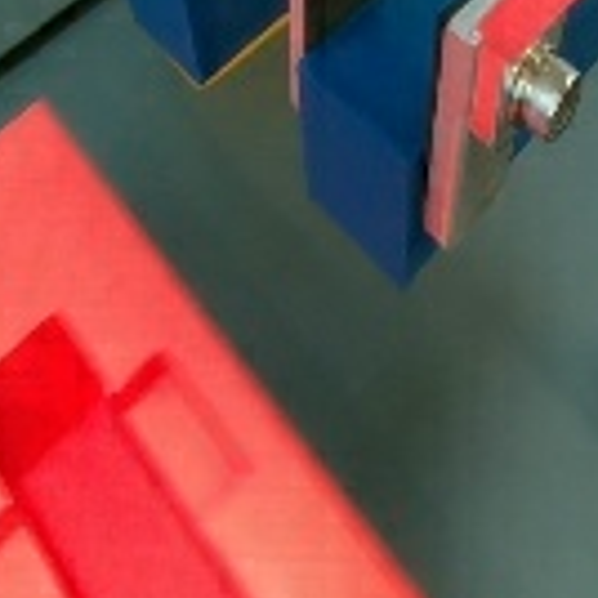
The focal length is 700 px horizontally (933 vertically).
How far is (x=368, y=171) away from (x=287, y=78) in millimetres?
190

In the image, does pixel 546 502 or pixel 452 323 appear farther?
pixel 452 323

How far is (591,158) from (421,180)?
0.184 meters

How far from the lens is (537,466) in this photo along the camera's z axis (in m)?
0.238

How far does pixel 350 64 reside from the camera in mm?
146

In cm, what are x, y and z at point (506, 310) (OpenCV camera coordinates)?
(8.0, 0.3, 26.4)

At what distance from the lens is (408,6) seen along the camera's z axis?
153mm

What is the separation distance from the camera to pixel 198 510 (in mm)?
196

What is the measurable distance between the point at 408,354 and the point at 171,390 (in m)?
0.092

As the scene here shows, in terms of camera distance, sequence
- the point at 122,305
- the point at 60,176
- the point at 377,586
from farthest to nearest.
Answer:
1. the point at 60,176
2. the point at 122,305
3. the point at 377,586

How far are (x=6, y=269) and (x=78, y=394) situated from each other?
0.133 ft

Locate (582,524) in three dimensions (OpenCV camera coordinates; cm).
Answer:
(9.5, 5.6, 22.8)

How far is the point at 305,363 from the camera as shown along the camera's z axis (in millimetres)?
263

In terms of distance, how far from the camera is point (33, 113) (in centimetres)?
25.2

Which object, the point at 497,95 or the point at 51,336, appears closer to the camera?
the point at 497,95

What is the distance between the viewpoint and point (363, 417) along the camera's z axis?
0.252 m

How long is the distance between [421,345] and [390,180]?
0.128 metres

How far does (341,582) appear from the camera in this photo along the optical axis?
17.5cm

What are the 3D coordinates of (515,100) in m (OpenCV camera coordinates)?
(0.036, -0.025, 0.114)

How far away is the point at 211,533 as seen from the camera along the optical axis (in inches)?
7.24

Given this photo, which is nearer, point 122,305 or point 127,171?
point 122,305

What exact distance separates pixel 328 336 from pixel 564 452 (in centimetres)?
9.1

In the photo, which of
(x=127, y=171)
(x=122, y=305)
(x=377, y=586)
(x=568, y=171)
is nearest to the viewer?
(x=377, y=586)
